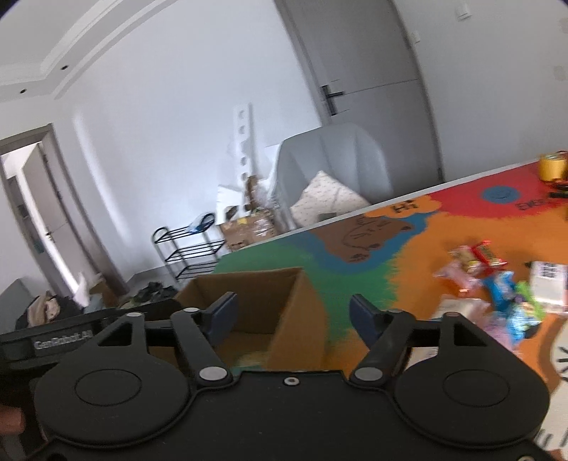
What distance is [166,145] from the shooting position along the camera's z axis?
6.383ft

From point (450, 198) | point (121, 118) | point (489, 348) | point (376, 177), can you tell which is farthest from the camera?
point (121, 118)

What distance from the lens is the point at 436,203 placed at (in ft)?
1.628

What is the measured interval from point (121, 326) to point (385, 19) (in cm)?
226.3

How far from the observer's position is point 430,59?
1.340 metres

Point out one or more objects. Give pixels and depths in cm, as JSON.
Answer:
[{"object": "loose snack packets", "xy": [497, 288], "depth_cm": 22.5}]

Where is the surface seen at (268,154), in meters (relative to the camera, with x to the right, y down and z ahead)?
(-0.166, -0.586, 1.883)

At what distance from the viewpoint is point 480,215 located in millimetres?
395

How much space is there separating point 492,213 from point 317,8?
1.948m

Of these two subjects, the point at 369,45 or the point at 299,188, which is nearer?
the point at 299,188

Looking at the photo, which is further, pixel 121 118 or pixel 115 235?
pixel 115 235

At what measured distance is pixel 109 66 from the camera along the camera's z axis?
161.1cm

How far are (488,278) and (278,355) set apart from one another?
0.838ft

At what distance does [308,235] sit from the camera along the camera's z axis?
22.54 inches

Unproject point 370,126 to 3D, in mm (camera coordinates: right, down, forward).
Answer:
(589, -803, 1813)

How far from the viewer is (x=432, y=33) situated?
1.121 meters

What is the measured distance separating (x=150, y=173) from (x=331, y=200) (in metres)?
1.755

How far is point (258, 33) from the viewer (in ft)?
5.076
